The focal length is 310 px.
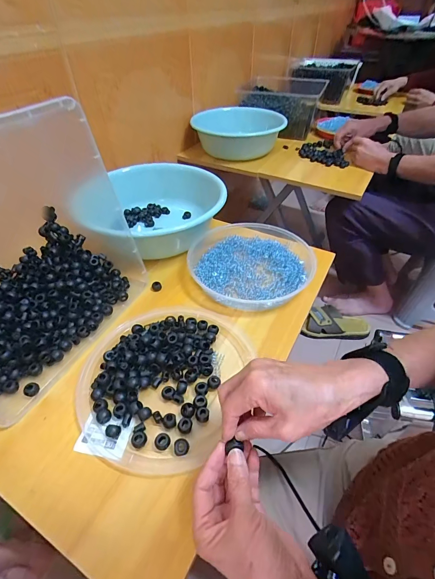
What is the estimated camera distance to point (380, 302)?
1142mm

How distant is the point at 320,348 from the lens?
1062 millimetres

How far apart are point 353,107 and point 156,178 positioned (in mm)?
1145

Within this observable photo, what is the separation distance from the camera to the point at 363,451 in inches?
16.83

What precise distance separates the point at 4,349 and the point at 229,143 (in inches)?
31.50

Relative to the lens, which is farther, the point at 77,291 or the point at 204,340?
the point at 77,291

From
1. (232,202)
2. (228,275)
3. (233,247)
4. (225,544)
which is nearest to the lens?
(225,544)

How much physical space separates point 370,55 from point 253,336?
8.539 feet

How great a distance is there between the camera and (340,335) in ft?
3.508

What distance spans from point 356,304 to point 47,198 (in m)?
1.065

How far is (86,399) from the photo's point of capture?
1.288 ft

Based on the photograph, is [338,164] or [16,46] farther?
[338,164]

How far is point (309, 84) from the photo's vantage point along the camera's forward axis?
1.176m

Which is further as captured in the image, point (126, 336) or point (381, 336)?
point (381, 336)

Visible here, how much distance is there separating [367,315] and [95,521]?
109.0 cm

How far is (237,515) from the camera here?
0.247 metres

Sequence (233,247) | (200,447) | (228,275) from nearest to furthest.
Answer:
(200,447) → (228,275) → (233,247)

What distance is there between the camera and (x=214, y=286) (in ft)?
1.782

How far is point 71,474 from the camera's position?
0.337 metres

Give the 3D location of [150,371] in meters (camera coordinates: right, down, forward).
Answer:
(-0.090, 0.110, 0.410)

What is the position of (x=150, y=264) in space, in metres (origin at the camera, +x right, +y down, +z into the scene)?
(-0.129, -0.049, 0.592)

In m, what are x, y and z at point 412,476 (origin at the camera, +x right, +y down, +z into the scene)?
(0.172, 0.165, 0.271)

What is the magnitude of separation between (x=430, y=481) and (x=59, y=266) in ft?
1.793
